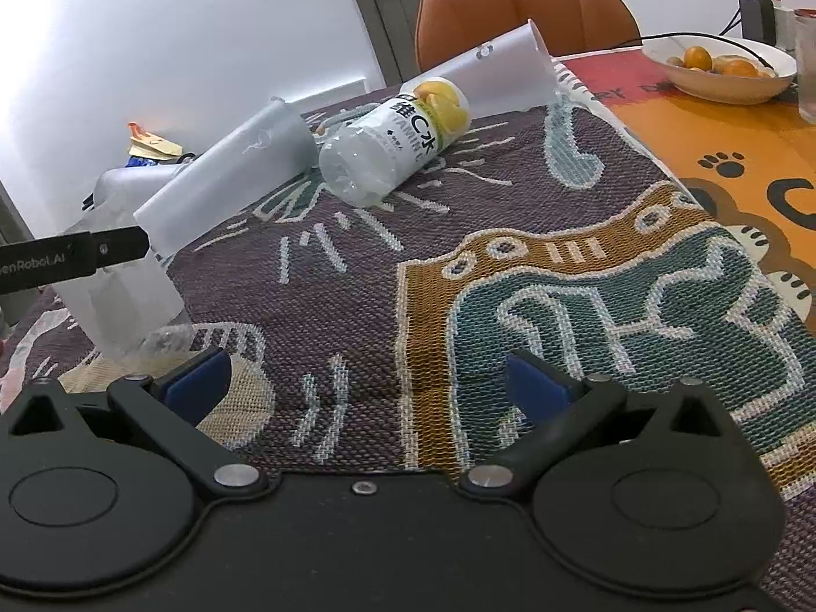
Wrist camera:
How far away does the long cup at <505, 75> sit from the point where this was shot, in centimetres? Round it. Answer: 36
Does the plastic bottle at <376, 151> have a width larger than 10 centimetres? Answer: no
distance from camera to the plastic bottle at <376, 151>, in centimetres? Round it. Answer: 31
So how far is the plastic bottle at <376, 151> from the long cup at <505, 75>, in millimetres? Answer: 156
